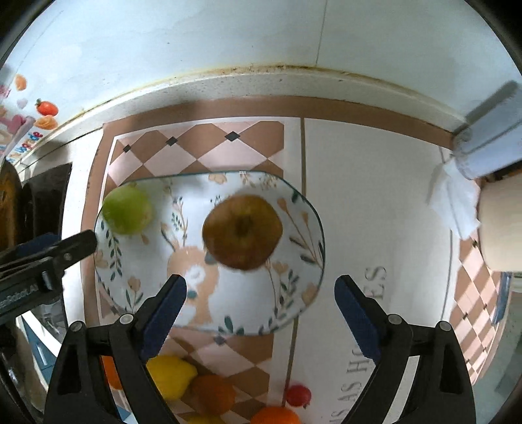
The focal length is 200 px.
Reading the picture like a line of English text, which of the brownish-yellow apple seen at (243, 231) or the green apple seen at (127, 210) would you reach first?
The green apple

In a Cartesian frame with y pointing up over the image, would subtracting the y of the lemon from the y of the brownish-yellow apple seen at (243, 231) give a negative or positive number?
Positive

If only the right half of the picture were blacked out, would the lemon be mostly blacked out too?
No

Excluding the object nearer the left edge of the view, which one remains, the green apple seen at (127, 210) or the brownish-yellow apple seen at (243, 231)?
The brownish-yellow apple

Left or right: which direction should I push the lemon to widen its gap from the photo's centre line?
Left

